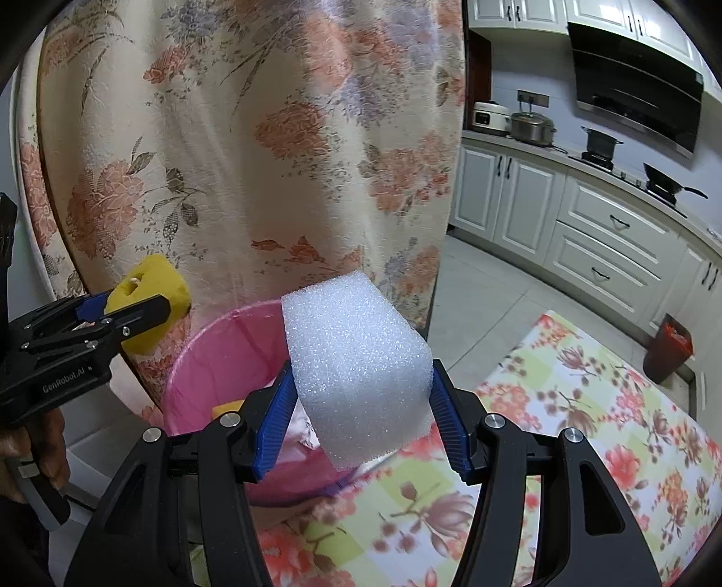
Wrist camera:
[request] Does point (x=501, y=356) sit beyond the 0.64 m mark from the camera?
[reply] Yes
[request] Please compute the straight-line distance between the white foam block near (x=356, y=369) and the pink bin near (x=213, y=357). Round it.
[reply] It comes to 0.30 m.
[request] Depth check: is the white foam block near (x=356, y=369) in front of point (x=363, y=214) from the camera's point of view?
[reply] Yes
[request] Next: the pink bin near (x=213, y=357) or point (x=539, y=298), which is closer to the camera?
[reply] The pink bin near (x=213, y=357), I think.
[request] Need to know the nearer one: point (x=585, y=189) or point (x=284, y=352).
[reply] Point (x=284, y=352), I think.
[request] Is point (x=240, y=326) or is point (x=313, y=116) the farther one from the camera?
[reply] Probably point (x=240, y=326).
